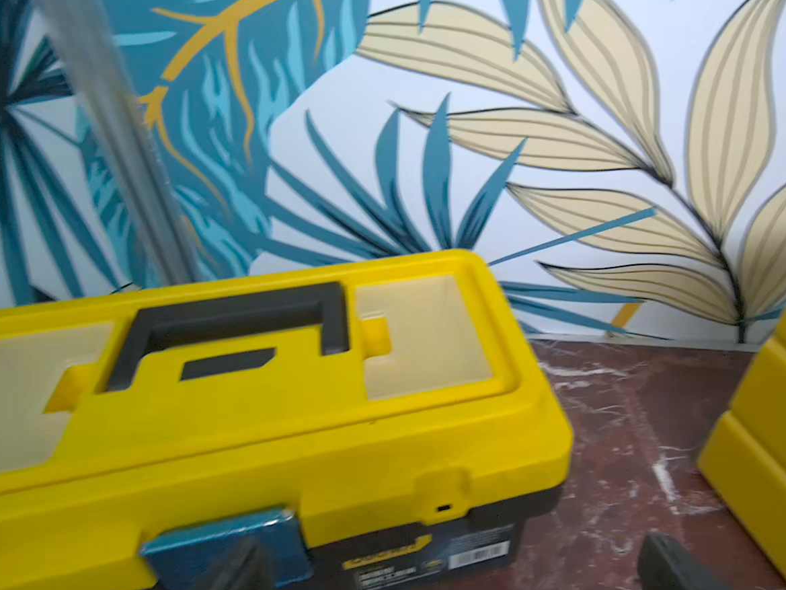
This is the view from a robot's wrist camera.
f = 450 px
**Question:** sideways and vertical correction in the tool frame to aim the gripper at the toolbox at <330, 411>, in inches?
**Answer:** Left 2.4in, then down 2.4in.

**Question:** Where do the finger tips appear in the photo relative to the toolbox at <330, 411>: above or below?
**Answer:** Below.

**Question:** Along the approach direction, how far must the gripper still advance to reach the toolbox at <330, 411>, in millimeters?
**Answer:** 115mm.

